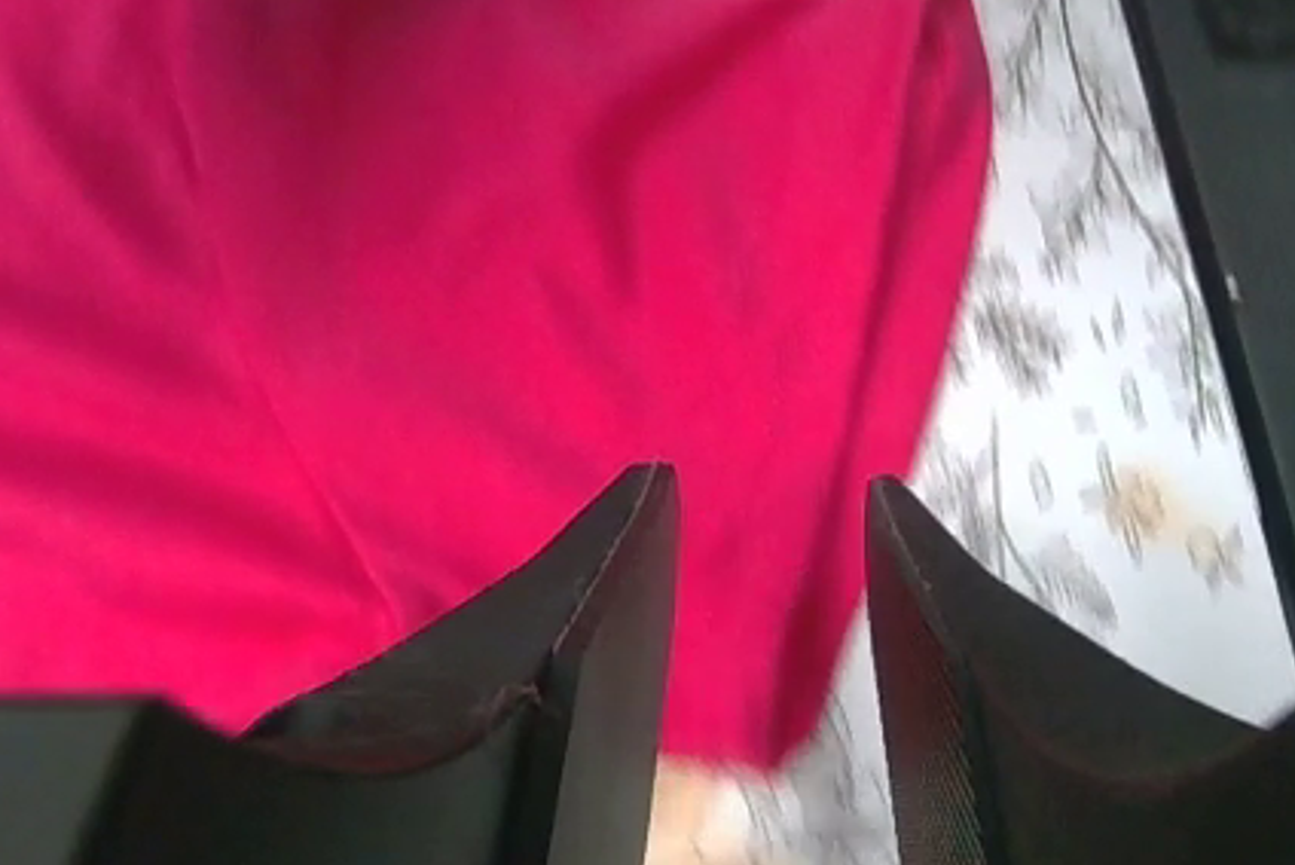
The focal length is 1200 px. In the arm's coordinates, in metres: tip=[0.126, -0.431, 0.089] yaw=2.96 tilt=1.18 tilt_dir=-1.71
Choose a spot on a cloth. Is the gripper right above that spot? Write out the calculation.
Cloth: at (285, 233)
Where the gripper would land: (805, 566)
Gap right in the image ≈ -0.104 m
Gap up in the image ≈ 0.066 m
Image right, in the arm's axes = (cos(yaw), sin(yaw)) = (cos(2.96), sin(2.96)) = (-0.984, 0.181)
Image up, in the arm's axes = (-sin(yaw), cos(yaw)) = (-0.181, -0.984)
Move = gap right × image right + gap up × image up = -0.104 × (-0.984, 0.181) + 0.066 × (-0.181, -0.984) = (0.090, -0.084) m
Target = tip + move = (0.126, -0.431) + (0.090, -0.084) = (0.216, -0.515) m
Distance to move = √(0.090² + (-0.084)²) = 0.123 m
Lined up (within 0.02 m)? 0.123 ≥ 0.02, so no
